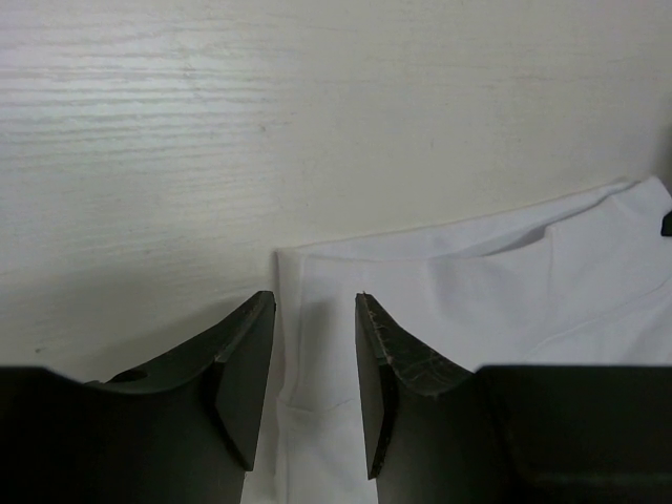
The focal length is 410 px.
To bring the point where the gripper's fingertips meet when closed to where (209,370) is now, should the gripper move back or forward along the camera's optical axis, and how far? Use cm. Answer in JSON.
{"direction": "back", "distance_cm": 7.0}

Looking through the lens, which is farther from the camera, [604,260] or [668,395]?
[604,260]

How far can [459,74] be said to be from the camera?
0.214 meters

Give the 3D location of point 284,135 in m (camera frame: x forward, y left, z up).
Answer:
(0.174, 0.019, 0.051)

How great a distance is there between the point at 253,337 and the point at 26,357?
0.293ft

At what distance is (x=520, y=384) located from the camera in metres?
0.034

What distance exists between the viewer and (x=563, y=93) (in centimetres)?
25.3

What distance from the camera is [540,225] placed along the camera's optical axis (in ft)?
0.840

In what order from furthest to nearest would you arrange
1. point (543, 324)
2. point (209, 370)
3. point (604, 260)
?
1. point (604, 260)
2. point (543, 324)
3. point (209, 370)

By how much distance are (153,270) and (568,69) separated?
0.265 meters

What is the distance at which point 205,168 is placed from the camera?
0.530 feet

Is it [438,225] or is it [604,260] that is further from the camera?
[604,260]

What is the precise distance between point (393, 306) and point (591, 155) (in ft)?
0.595

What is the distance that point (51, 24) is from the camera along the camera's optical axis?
13.4 cm

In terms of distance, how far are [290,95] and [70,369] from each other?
0.136 m

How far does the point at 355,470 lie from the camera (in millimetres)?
213

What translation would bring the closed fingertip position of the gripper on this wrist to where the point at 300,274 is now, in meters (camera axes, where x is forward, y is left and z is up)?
(0.036, 0.007, 0.008)

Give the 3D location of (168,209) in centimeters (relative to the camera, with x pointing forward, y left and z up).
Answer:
(15.7, 6.1, 1.8)

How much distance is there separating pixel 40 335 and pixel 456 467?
15.1cm

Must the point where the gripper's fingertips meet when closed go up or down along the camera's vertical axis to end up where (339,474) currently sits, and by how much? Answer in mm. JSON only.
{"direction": "down", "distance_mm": 94}

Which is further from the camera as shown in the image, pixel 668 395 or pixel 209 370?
pixel 209 370

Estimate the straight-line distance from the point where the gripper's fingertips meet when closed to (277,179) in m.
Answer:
0.058

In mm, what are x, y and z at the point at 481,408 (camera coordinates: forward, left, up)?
(37, -14, -14)

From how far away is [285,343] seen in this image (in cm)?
18.6

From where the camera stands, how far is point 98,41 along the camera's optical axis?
0.462 ft

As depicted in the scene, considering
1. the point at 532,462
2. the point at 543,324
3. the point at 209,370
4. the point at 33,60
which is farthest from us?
the point at 543,324

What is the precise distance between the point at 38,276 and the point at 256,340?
0.084m
